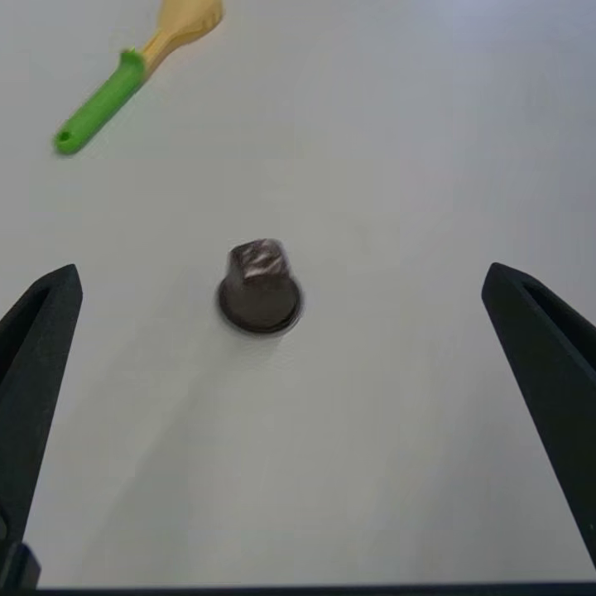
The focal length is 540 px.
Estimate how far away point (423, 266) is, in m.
0.23
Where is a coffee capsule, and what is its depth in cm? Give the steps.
Position in the image: (257, 286)
Edge pixels: (241, 244), (271, 334)
Apparent size = √((271 − 241)² + (334 − 244)²) = 95 px
Actual size ≈ 3.8 cm
Depth = focal length × actual size / apparent size = 540 × 3.8 / 95 = 21.6 cm
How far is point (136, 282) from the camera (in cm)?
23.1
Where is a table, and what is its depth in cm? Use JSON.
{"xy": [456, 149], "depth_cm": 27.4}
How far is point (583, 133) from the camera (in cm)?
27.7
